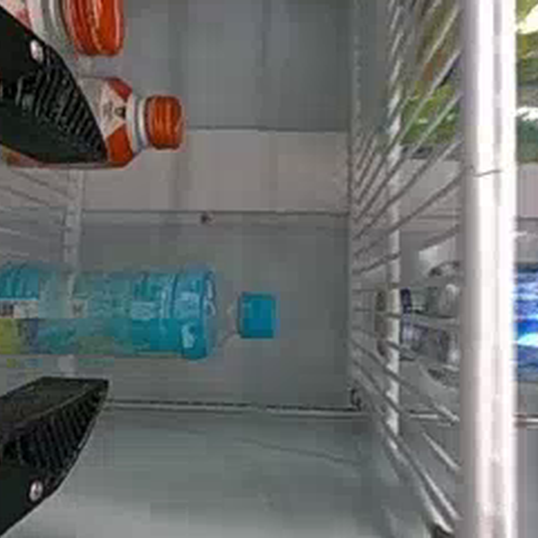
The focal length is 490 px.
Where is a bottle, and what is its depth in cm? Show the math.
Location: (149, 312)
Edges: (121, 355), (123, 272)
Span in the image = sqrt((123 - 121)**2 + (355 - 272)**2) = 83 px
Physical span ~ 5.5 cm
Distance = focal length * physical span / span in the image = 490 * 5.5 / 83 = 32.5 cm
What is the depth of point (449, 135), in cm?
32.4
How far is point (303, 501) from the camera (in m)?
0.25
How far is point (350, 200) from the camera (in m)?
0.48
